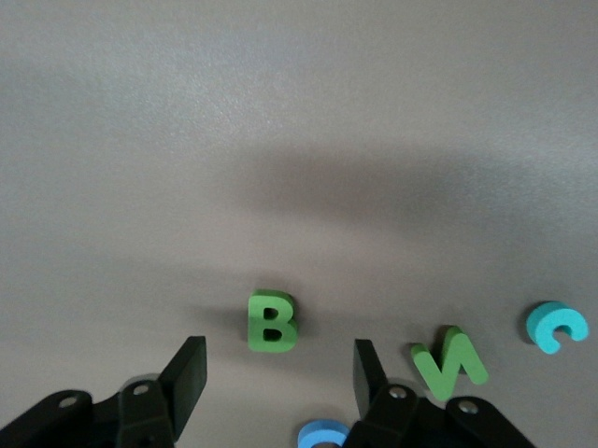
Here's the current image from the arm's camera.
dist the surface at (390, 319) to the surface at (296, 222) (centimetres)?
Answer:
6.9cm.
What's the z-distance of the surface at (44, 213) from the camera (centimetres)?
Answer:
17.5cm.
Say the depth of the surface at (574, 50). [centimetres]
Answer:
15.4cm.
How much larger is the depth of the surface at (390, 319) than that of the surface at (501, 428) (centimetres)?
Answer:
9.0cm.
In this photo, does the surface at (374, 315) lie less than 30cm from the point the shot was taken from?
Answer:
Yes.
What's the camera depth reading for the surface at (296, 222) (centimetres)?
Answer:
17.4cm.
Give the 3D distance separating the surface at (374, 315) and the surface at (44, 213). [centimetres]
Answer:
17.1cm.
